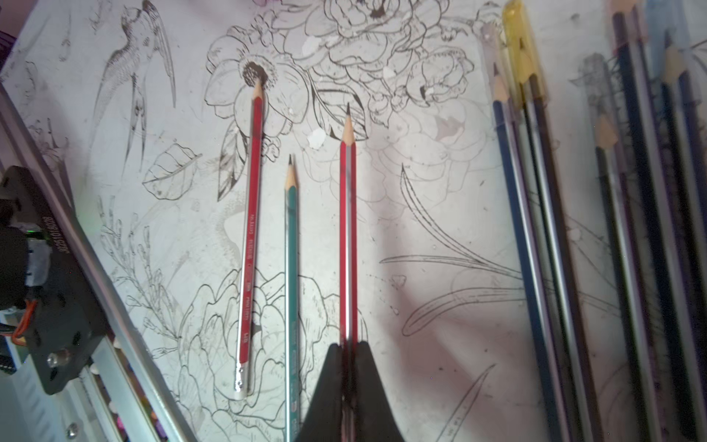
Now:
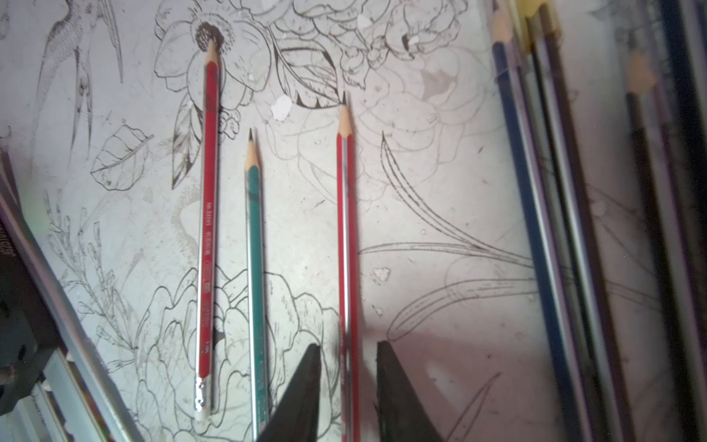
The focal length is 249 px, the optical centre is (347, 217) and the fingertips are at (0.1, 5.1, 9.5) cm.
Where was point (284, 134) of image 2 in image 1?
[318, 160]
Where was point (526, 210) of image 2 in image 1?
[517, 233]
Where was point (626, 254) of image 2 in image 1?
[595, 271]
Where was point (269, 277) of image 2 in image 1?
[302, 280]
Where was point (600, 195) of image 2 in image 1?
[575, 223]
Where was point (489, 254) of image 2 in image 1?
[487, 267]
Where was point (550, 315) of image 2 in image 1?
[534, 318]
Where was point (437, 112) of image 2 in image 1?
[448, 150]
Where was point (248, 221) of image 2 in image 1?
[287, 232]
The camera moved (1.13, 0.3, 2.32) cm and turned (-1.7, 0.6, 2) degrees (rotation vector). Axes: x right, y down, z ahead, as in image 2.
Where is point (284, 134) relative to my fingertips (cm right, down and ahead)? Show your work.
Same point in image 1: (318, 160)
Lens distortion: small
Corrected for the turn = (318, 160) rotated by (1.7, -0.6, -2) degrees = (313, 153)
Disparity in x = 313 - 284 = 29 px
Pixels from centre = 313 - 347 = -34 px
Depth = (focal length * move right - pixels from centre * move ahead) / disparity = (249 * 1.13 - (-34) * 2.32) / 29 = (281.37 - (-78.88)) / 29 = 360.25 / 29 = 12.4 cm
Right of the camera ~ -3.1 cm
Down from the camera ~ -3.8 cm
From the fingertips = (right, down, depth) - fingertips = (-3.1, -3.8, 12.4) - (0.1, 5.1, 9.5) = (-3.2, -8.9, 2.9) cm
Would closing now pinch that exact spot? no
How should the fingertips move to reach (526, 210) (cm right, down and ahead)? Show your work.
Same point in image 1: (517, 233)
Lens distortion: small
Corrected for the turn = (517, 233) rotated by (1.7, -0.6, -2) degrees = (513, 220)
Disparity in x = 513 - 526 = -13 px
Pixels from centre = 513 - 347 = 166 px
Depth = (focal length * move right - pixels from centre * move ahead) / disparity = (249 * 1.13 - 166 * 2.32) / (-13) = (281.37 - 385.12) / (-13) = -103.75 / (-13) = 8.0 cm
Right of the camera = (x - centre x) * depth / focal length = (526 - 347) * 8.0 / 249 = 5.8 cm
Down from the camera = (y - centre y) * depth / focal length = (210 - 217) * 8.0 / 249 = -0.2 cm
From the fingertips = (right, down, depth) - fingertips = (5.8, -0.2, 8.0) - (0.1, 5.1, 9.5) = (5.7, -5.3, -1.5) cm
Would closing now pinch that exact spot? no
